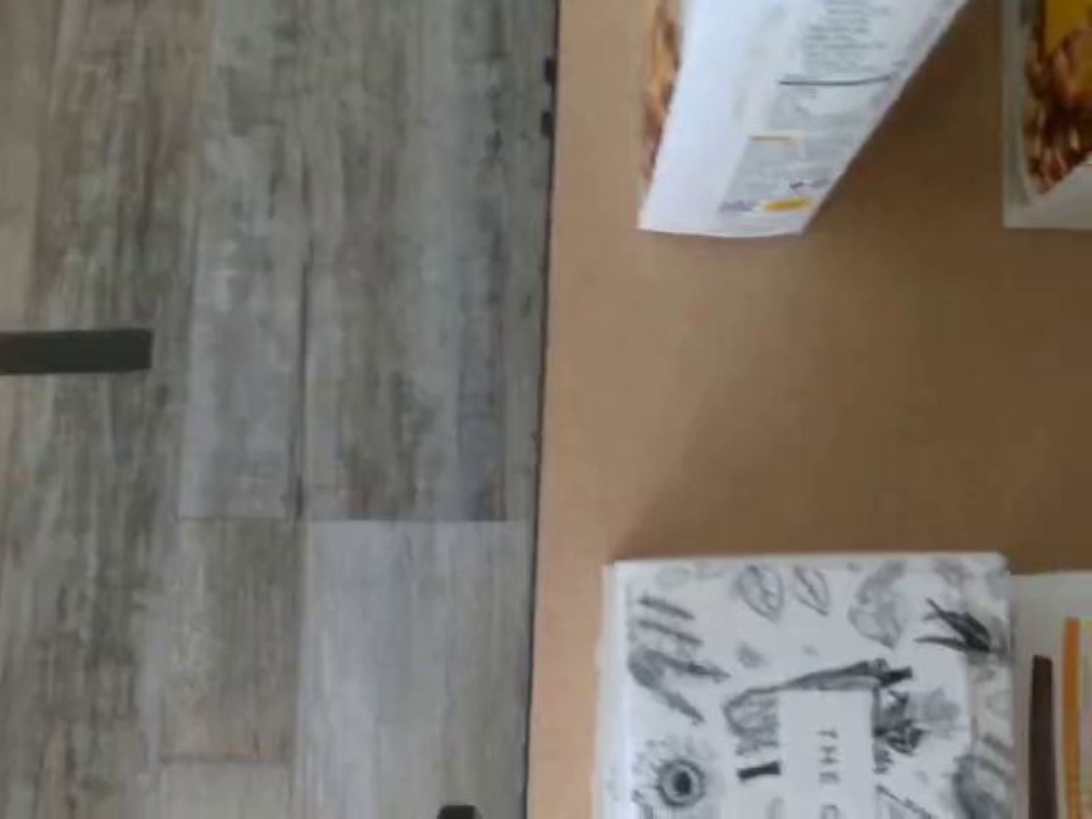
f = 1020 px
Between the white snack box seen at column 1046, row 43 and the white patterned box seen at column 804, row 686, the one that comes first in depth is the white patterned box.
